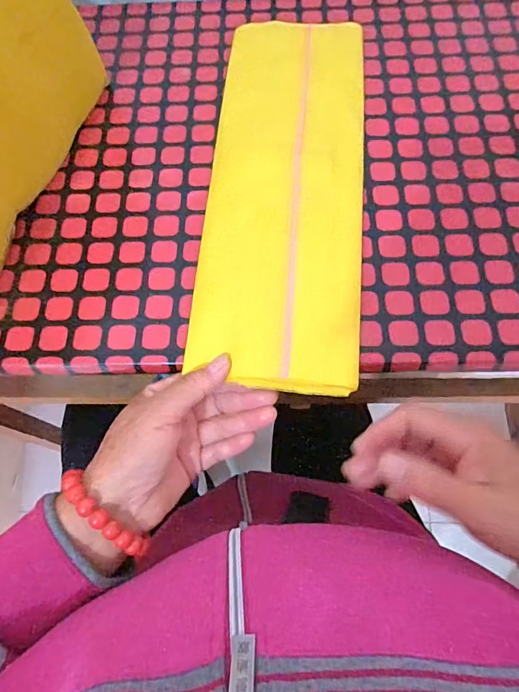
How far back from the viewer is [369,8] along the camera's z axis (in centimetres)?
45.4

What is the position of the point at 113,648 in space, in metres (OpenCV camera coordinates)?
(-0.068, 0.141, 0.206)

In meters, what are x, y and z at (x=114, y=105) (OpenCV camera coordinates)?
(-0.137, -0.228, 0.417)

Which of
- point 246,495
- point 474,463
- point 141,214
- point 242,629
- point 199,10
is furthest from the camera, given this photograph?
point 199,10

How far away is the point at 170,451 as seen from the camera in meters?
0.273

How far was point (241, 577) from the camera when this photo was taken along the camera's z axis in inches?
8.97

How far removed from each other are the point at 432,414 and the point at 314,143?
239 mm

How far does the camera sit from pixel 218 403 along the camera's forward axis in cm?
31.8

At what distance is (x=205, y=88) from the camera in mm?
423

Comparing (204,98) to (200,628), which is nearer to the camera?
(200,628)

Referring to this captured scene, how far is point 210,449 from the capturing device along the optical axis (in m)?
0.321

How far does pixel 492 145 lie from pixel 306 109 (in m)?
0.162

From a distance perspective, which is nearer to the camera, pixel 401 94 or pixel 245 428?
pixel 245 428

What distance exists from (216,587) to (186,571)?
0.028 m

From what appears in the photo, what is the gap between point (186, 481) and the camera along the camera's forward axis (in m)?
0.312

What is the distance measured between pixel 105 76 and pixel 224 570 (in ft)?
1.439

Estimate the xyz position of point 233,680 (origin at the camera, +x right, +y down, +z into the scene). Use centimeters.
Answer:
(-1.1, 13.9, 18.3)

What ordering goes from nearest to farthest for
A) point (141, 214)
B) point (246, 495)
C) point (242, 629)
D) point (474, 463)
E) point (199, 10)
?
point (242, 629) < point (474, 463) < point (141, 214) < point (246, 495) < point (199, 10)

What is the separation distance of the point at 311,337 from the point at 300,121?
195 millimetres

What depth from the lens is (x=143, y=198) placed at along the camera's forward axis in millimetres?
378

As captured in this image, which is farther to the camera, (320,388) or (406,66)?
(406,66)

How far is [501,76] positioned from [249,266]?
31.3 cm

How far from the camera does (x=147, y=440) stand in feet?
0.864
